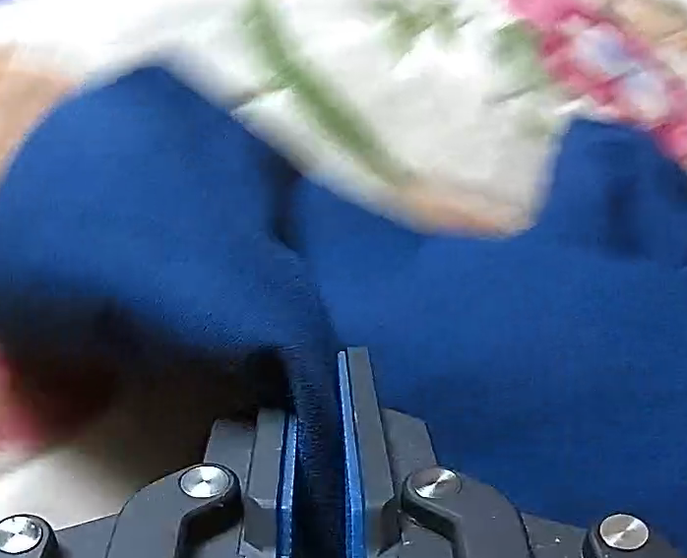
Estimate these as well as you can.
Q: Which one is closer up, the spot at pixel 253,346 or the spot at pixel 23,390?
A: Going with the spot at pixel 253,346.
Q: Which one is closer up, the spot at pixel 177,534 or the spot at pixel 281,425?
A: Going with the spot at pixel 177,534.
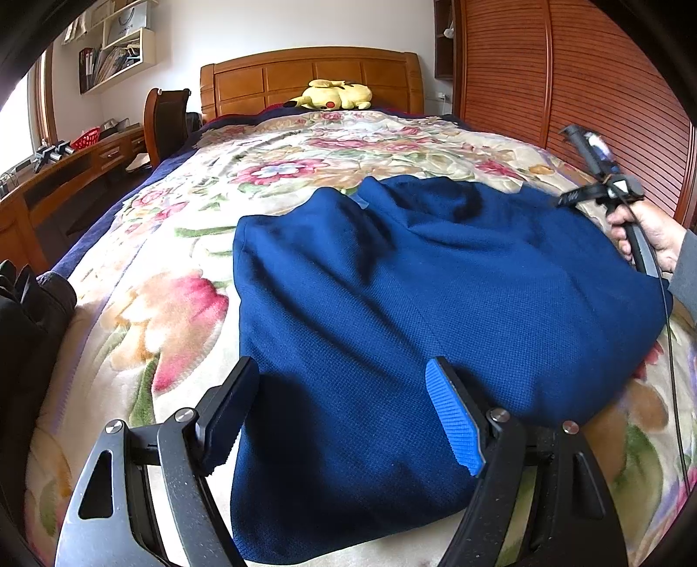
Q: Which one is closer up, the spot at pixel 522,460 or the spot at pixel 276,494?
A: Going with the spot at pixel 522,460.
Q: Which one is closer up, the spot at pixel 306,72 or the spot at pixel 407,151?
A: Going with the spot at pixel 407,151.
